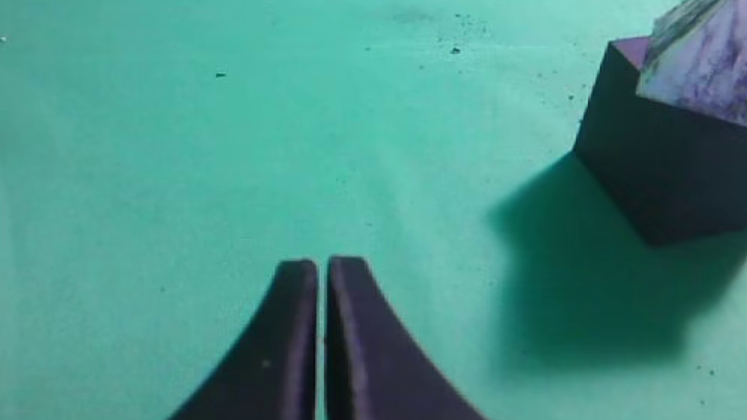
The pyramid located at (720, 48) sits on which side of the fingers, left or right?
right
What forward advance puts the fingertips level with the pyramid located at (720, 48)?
14.8 cm
